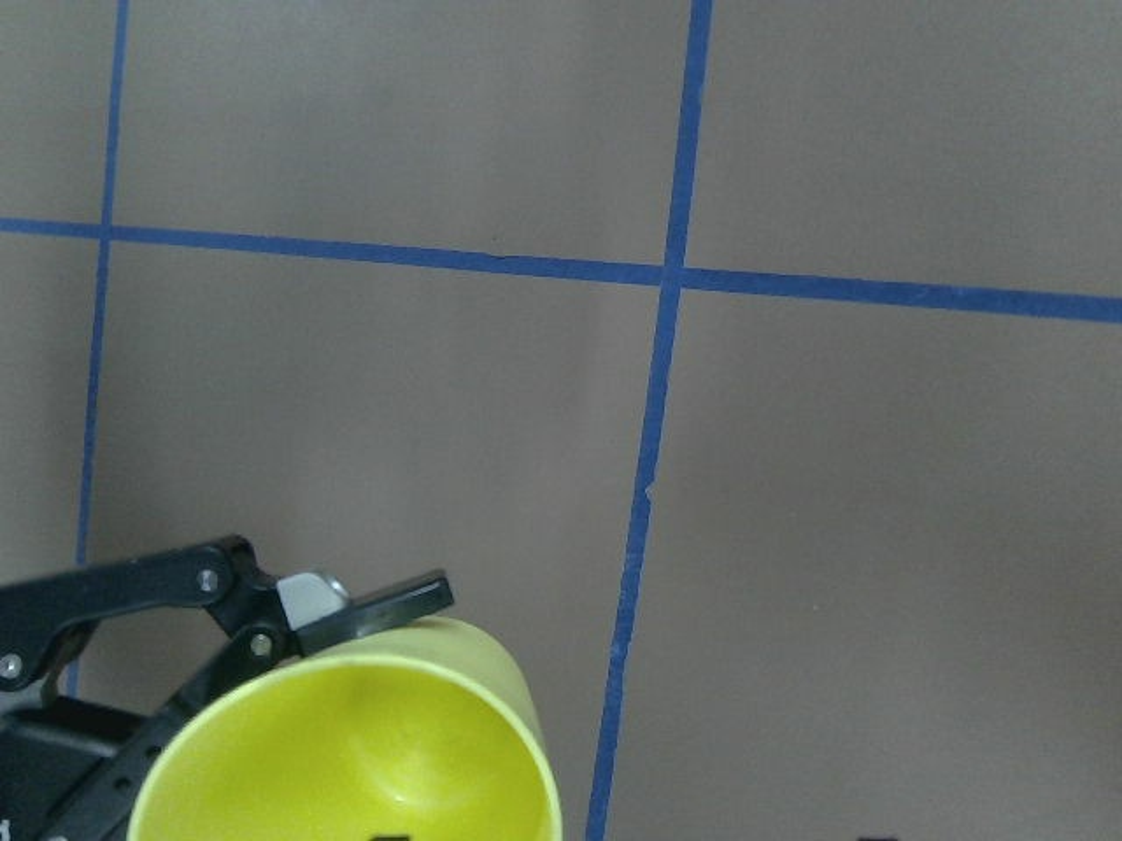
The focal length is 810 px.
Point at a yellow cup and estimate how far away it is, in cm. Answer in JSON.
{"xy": [398, 734], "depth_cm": 21.2}
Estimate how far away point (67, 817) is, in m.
0.181
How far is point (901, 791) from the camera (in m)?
0.352
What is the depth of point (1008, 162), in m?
0.327
